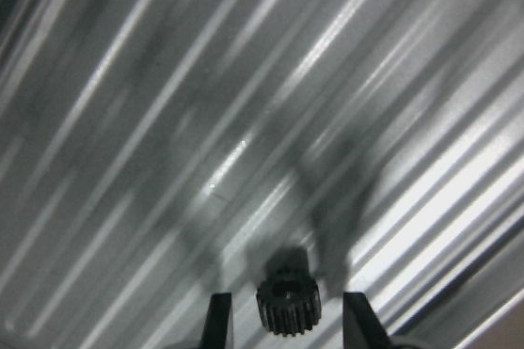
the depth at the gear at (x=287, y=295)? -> Estimated at 15.2 cm.
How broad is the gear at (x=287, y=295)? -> Looks like 2.1 cm.
